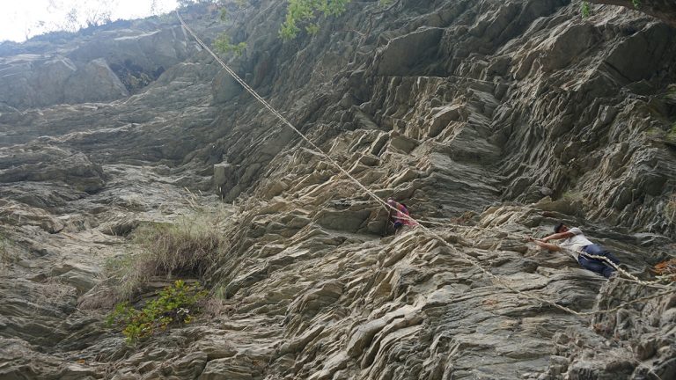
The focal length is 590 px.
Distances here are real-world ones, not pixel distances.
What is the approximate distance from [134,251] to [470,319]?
32.9 feet

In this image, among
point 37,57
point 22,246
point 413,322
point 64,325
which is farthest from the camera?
point 37,57

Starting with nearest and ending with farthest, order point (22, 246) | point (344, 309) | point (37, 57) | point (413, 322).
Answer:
1. point (413, 322)
2. point (344, 309)
3. point (22, 246)
4. point (37, 57)

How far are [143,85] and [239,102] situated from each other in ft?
51.7

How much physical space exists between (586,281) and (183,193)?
18927 mm

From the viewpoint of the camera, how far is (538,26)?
768 inches

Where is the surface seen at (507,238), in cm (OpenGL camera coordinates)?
(285, -82, -996)

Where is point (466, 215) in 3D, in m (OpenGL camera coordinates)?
(2.72, -0.55, -12.57)

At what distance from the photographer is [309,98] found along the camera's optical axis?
88.7ft

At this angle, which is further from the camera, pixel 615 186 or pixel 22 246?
pixel 22 246

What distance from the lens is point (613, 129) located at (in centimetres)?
1291

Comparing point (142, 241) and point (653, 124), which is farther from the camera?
point (142, 241)

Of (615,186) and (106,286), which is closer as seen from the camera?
(615,186)

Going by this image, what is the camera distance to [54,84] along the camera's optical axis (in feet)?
133

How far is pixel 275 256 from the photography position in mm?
13148

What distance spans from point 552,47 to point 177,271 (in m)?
11.8

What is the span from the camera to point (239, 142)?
2661 centimetres

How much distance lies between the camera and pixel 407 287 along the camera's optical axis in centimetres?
881

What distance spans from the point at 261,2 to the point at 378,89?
26429 millimetres

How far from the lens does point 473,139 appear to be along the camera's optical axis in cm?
1584

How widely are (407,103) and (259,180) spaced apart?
6.31 meters

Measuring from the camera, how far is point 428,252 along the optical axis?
9.81 meters

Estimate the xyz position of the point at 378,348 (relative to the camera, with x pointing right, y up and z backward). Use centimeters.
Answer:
(52, -207, -773)
